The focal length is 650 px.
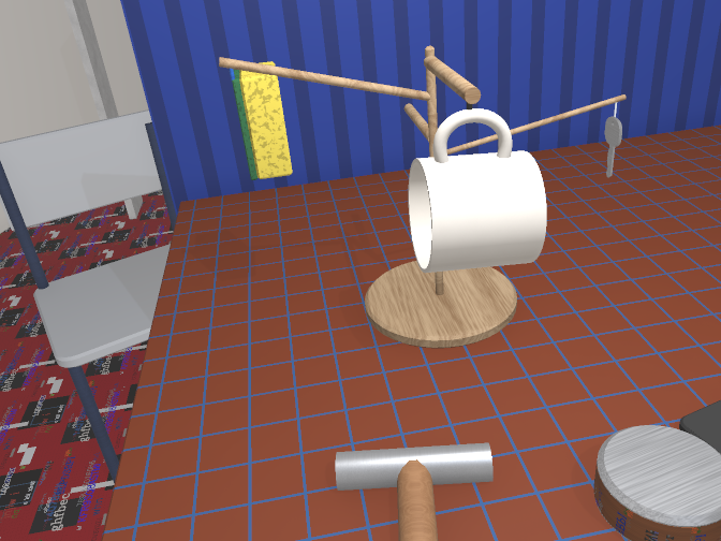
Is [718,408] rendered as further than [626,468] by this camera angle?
Yes

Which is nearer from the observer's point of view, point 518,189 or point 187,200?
point 518,189

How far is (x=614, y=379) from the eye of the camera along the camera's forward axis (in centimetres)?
54.4

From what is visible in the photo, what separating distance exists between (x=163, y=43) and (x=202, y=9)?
0.227 feet

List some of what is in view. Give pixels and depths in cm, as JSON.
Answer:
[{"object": "can", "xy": [664, 485], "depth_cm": 40.3}, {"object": "sponge", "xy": [262, 123], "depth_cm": 54.9}, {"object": "key", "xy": [613, 140], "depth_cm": 60.3}, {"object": "hammer", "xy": [414, 479], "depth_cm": 44.0}]

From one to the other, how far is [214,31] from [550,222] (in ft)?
1.674

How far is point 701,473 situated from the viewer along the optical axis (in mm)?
408

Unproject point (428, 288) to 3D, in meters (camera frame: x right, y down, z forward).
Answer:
(0.071, 0.018, 0.673)

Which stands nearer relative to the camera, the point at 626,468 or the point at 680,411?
the point at 626,468

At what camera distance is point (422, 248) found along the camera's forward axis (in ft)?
1.726

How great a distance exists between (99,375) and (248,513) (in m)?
1.886

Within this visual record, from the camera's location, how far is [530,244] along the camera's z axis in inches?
18.46

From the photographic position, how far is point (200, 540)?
0.446m

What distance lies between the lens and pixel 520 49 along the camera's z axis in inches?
37.19

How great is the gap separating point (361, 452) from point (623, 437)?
183 mm

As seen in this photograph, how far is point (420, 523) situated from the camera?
409 millimetres

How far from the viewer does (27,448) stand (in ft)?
6.228

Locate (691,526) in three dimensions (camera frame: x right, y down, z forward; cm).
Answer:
(19.7, 15.2, 38.1)
